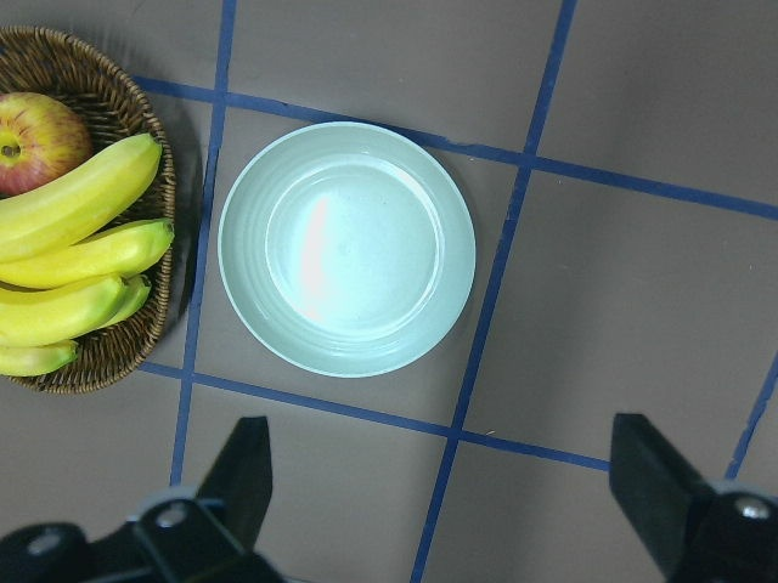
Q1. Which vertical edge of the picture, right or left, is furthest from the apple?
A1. right

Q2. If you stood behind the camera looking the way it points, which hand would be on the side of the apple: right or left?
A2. left

